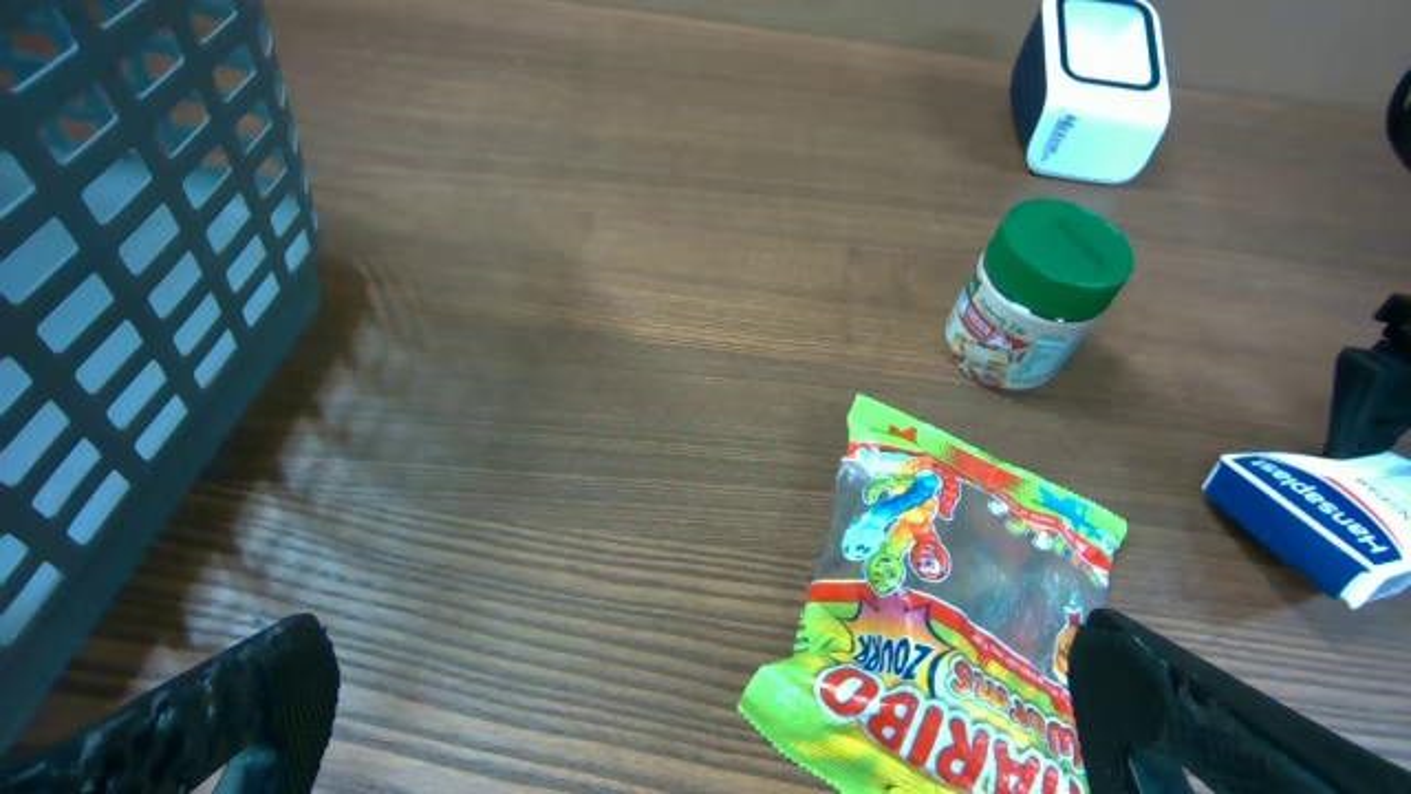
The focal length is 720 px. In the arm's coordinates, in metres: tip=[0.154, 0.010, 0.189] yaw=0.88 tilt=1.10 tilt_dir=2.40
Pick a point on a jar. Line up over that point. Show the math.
Jar: at (1054, 265)
Spot straight below the gripper: below the image
Offset right in the image ≈ 0.178 m
Offset up in the image ≈ 0.225 m
Image right, in the arm's axes = (cos(yaw), sin(yaw)) = (cos(0.88), sin(0.88)) = (0.637, 0.771)
Image up, in the arm's axes = (-sin(yaw), cos(yaw)) = (-0.771, 0.637)
Move = offset right × image right + offset up × image up = 0.178 × (0.637, 0.771) + 0.225 × (-0.771, 0.637) = (-0.060, 0.281) m
Target = tip + move = (0.154, 0.010) + (-0.060, 0.281) = (0.094, 0.291) m
Distance to move = √((-0.060)² + 0.281²) = 0.287 m
Lined up already (within 0.02 m)? 0.287 ≥ 0.02, so no
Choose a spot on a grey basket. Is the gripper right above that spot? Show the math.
Grey basket: at (159, 219)
Spot straight below the gripper: below the image
Offset right in the image ≈ -0.189 m
Offset up in the image ≈ 0.173 m
Image right, in the arm's axes = (cos(yaw), sin(yaw)) = (cos(0.88), sin(0.88)) = (0.637, 0.771)
Image up, in the arm's axes = (-sin(yaw), cos(yaw)) = (-0.771, 0.637)
Move = offset right × image right + offset up × image up = -0.189 × (0.637, 0.771) + 0.173 × (-0.771, 0.637) = (-0.254, -0.036) m
Target = tip + move = (0.154, 0.010) + (-0.254, -0.036) = (-0.100, -0.026) m
Distance to move = √((-0.254)² + (-0.036)²) = 0.257 m
Lined up (within 0.02 m)? 0.257 ≥ 0.02, so no
